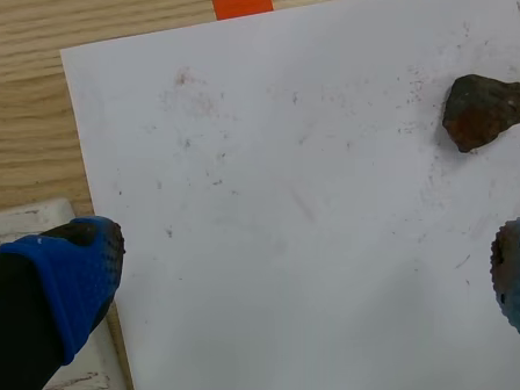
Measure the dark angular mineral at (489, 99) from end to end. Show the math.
True span ≈ 2.7 cm
Endpoints: (446, 128), (517, 82)
Apparent span = √((517 - 446)² + (128 - 82)²) = 85 px
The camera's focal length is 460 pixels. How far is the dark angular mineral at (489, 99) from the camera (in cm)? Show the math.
Distance = focal length · true span / apparent span = 460 · 2.7 / 85 = 14.6 cm
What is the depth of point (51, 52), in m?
0.163
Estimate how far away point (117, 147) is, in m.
0.169
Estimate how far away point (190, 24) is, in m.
0.160
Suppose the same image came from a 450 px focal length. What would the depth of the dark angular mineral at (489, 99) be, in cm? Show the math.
Distance = focal length · true span / apparent span = 450 · 2.7 / 85 = 14.3 cm
